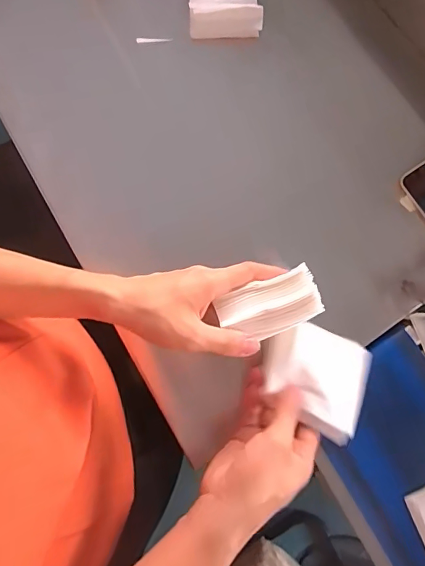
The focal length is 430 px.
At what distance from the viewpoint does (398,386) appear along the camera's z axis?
0.546m

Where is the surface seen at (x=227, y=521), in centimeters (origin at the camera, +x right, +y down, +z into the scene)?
(1.7, 16.8, 38.1)

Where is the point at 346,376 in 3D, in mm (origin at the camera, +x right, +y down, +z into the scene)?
(140, 83, 455)

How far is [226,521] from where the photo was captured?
1.249ft

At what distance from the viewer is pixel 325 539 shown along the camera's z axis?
1209 millimetres

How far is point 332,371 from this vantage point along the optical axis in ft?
1.496

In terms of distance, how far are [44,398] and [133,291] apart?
101 millimetres

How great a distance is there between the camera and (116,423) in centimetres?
48.5

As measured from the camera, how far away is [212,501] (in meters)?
0.397

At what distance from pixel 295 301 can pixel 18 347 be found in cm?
24.3

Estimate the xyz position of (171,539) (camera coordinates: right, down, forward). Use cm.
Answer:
(-2.6, 18.7, 40.1)

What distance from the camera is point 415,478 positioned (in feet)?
1.590

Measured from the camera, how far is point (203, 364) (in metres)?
0.605

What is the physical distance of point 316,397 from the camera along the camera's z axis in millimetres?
445

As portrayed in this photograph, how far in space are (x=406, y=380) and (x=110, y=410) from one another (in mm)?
344
